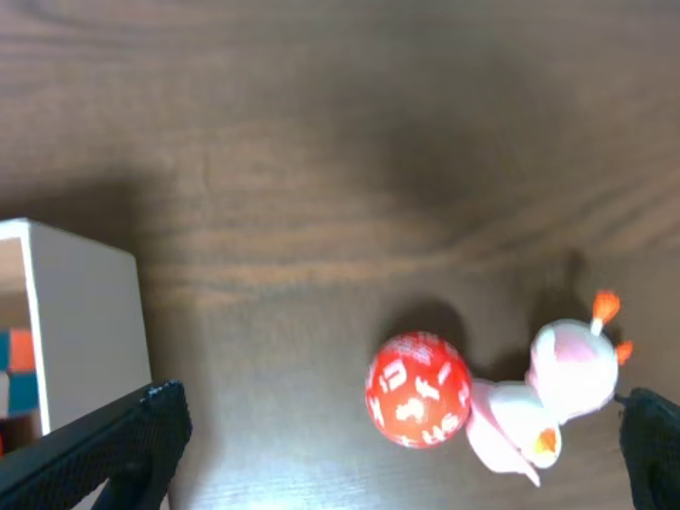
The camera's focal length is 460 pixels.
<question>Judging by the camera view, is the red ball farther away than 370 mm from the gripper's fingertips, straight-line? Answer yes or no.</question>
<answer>No.</answer>
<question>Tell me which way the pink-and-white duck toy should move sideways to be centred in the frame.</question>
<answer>left</answer>
